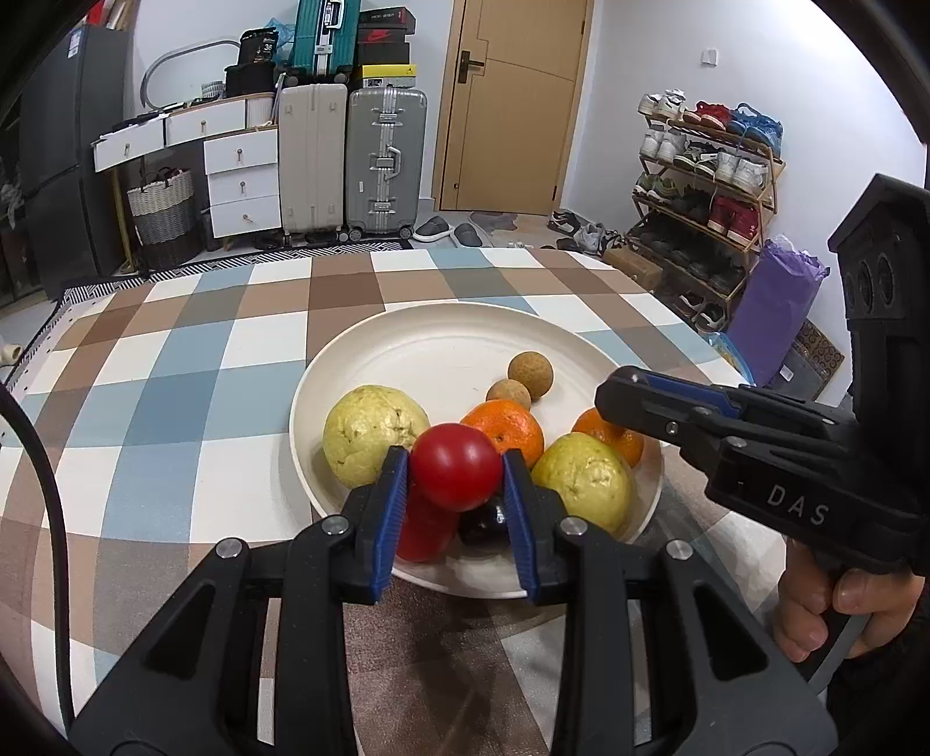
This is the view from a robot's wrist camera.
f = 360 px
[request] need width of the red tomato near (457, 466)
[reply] 0.027 m.
